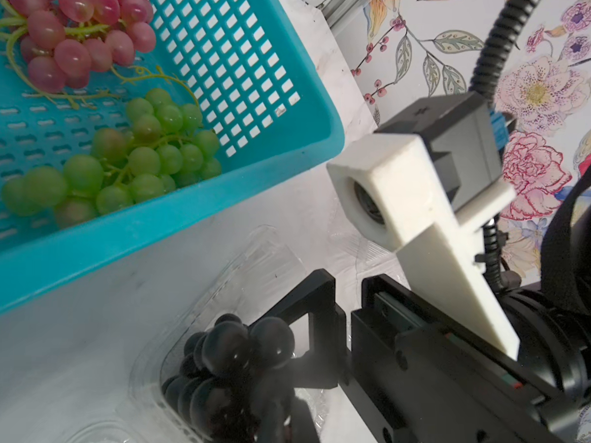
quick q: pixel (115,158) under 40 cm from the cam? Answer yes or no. yes
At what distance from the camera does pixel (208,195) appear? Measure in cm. The depth is 13.4 cm.
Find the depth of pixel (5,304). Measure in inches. Somewhere near 3.0 in.
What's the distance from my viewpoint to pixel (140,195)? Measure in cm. That's 18.4 cm.
